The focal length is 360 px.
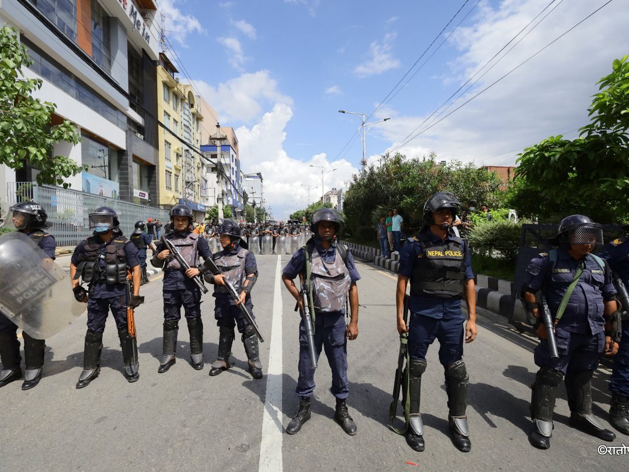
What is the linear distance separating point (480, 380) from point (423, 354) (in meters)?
1.43

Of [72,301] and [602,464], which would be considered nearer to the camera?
[602,464]

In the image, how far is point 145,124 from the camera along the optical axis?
106 ft

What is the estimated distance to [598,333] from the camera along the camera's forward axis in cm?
278

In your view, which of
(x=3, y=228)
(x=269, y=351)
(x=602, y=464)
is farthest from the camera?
(x=3, y=228)

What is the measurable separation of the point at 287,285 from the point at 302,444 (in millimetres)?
1204

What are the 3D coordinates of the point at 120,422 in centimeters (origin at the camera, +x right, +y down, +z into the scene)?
(-155, 149, 288)

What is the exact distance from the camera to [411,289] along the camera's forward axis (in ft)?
9.50

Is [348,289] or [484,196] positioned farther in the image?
[484,196]

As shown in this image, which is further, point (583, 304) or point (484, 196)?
point (484, 196)

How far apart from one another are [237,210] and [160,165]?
31.8 m

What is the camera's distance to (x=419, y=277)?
2820 mm

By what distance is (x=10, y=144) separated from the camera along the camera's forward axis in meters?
4.33

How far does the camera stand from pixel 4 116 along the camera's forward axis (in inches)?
169

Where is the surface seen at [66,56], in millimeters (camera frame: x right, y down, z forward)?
(-13489, -9752, 19593)

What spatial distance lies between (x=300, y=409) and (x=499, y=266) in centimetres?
694

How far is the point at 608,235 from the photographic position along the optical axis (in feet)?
15.4

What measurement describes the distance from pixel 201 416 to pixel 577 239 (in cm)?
331

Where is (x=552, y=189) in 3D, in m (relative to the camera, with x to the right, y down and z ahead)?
(3.66, -0.72, 5.55)

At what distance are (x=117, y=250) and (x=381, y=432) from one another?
309 centimetres

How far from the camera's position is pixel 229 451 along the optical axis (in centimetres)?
253

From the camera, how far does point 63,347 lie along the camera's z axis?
4667mm

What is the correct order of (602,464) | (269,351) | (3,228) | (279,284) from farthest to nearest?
1. (3,228)
2. (279,284)
3. (269,351)
4. (602,464)
